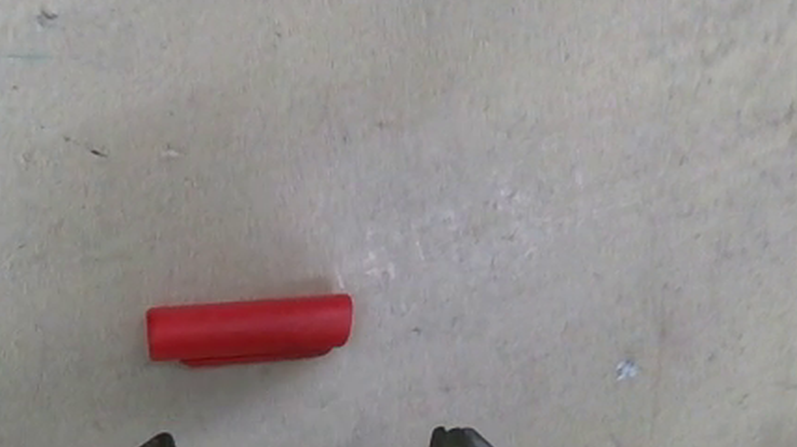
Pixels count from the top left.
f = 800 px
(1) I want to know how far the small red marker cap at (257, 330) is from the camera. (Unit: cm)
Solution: 16.4
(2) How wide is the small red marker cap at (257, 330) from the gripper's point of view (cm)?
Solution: 1.3
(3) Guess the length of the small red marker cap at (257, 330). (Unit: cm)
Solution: 4.1
